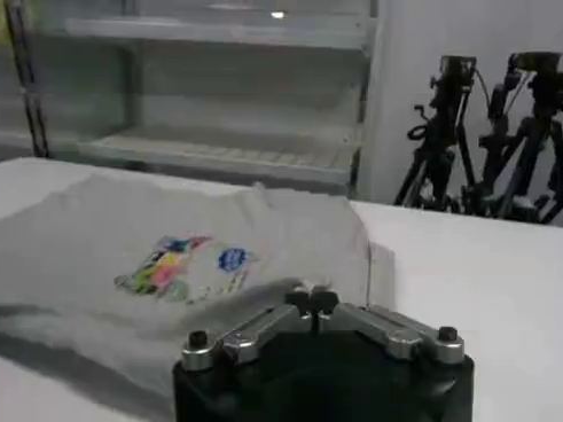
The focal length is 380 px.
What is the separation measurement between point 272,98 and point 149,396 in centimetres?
127.0

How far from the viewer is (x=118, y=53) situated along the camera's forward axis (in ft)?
4.734

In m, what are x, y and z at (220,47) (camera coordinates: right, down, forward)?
(-0.223, -0.602, 1.422)

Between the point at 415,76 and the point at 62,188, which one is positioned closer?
the point at 62,188

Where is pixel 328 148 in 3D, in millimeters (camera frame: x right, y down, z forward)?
(168, -221, 1347)

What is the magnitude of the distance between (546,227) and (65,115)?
4.445 ft

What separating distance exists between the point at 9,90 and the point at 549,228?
6.718 feet

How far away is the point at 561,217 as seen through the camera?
50.99 inches

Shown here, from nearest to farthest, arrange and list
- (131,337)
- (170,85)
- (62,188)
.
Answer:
(131,337) < (62,188) < (170,85)

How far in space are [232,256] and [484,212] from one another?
950mm

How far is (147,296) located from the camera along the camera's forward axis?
0.420 meters

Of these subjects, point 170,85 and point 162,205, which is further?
point 170,85

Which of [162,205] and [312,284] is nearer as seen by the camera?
[312,284]

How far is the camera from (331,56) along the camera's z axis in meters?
1.330

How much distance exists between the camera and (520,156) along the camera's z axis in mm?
1086

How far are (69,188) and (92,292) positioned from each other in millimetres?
331

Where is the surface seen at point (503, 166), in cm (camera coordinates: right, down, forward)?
(68.4, -13.6, 113.0)

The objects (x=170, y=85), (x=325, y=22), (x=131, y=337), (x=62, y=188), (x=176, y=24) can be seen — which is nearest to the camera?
(x=131, y=337)

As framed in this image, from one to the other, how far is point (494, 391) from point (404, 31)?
137.8cm

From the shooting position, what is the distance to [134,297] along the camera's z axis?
0.417m

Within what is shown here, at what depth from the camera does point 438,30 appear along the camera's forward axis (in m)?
1.366

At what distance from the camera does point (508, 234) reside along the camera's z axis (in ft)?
1.938

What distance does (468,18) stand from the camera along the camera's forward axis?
52.60 inches
